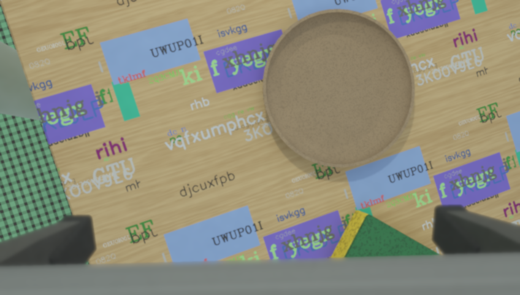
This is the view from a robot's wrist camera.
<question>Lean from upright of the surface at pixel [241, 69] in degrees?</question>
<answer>90</answer>
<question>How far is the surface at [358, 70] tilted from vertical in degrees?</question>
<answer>90</answer>
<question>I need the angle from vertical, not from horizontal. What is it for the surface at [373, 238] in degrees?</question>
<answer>90</answer>
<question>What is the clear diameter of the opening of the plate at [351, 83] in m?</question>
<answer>0.143</answer>
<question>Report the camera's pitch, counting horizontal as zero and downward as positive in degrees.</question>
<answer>82</answer>
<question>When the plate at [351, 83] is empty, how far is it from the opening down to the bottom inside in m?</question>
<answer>0.017</answer>
